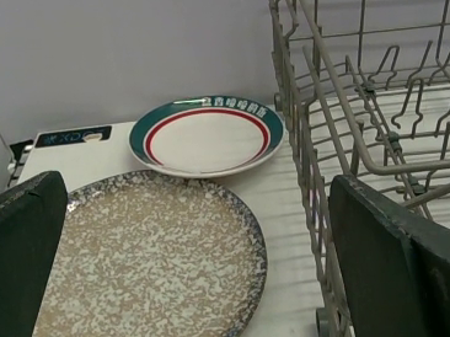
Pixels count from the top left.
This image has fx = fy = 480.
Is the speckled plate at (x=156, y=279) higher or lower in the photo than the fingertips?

In the photo, the speckled plate at (x=156, y=279) appears lower than the fingertips.

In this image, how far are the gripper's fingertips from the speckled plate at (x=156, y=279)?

I'd put it at 14 in.

